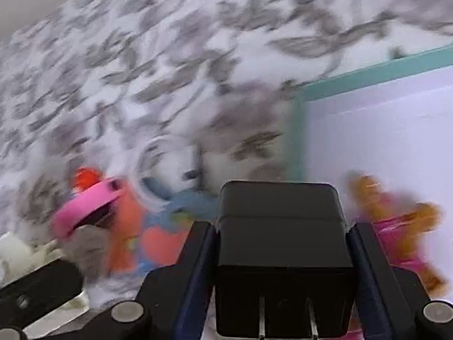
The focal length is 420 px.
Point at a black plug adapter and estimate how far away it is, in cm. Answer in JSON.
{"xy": [286, 278], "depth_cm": 9.9}
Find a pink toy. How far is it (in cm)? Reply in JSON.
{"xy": [93, 207], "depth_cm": 26.5}
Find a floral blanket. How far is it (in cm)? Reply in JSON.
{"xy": [199, 44], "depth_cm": 36.5}
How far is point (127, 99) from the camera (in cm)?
36.8
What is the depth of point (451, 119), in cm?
21.8
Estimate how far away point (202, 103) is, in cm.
32.2
